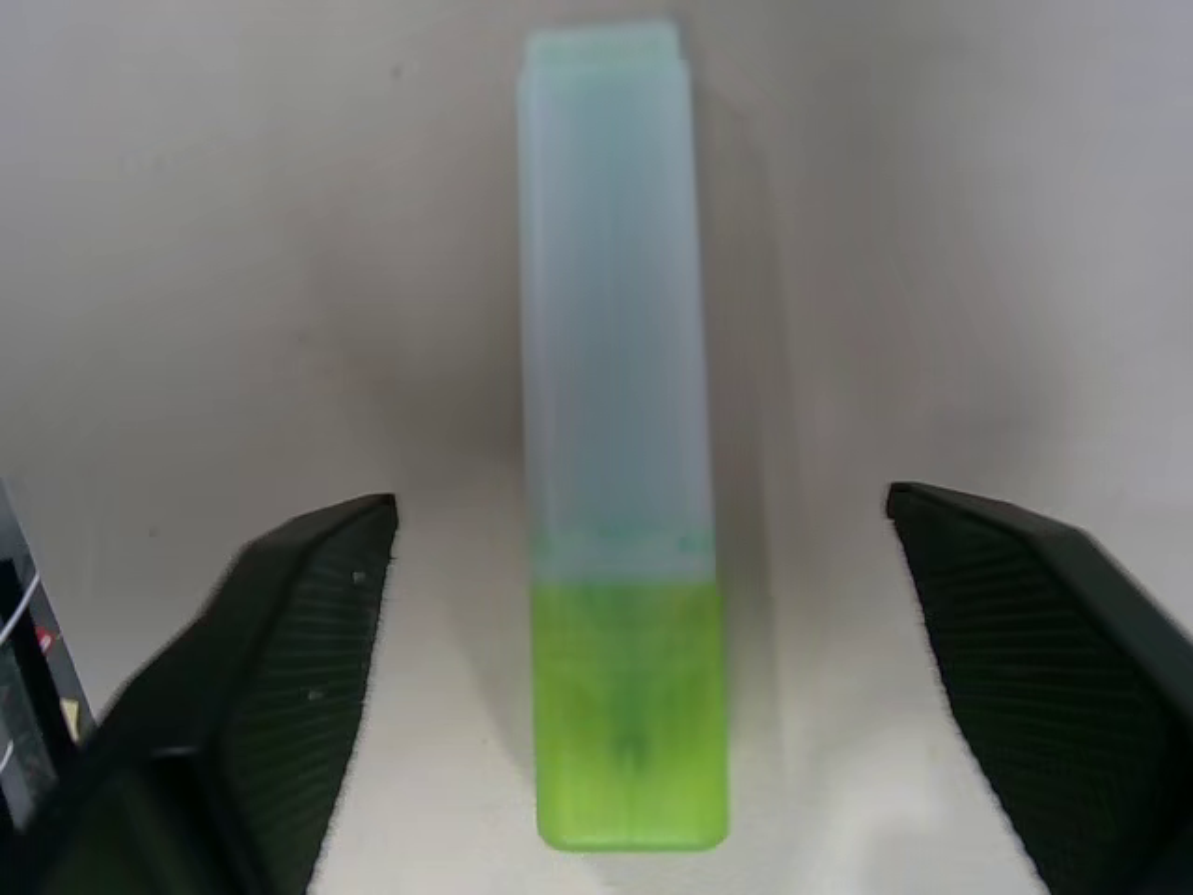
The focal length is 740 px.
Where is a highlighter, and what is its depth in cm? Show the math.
Position in the image: (619, 450)
Edges: (524, 441), (706, 435)
Apparent size = sqrt((706 - 524)^2 + (441 - 435)^2) = 182 px
Actual size ≈ 2.3 cm
Distance from the camera = focal length * actual size / apparent size = 740 * 2.3 / 182 = 9.4 cm
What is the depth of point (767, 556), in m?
0.103
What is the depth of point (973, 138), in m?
0.106
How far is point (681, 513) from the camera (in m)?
0.090
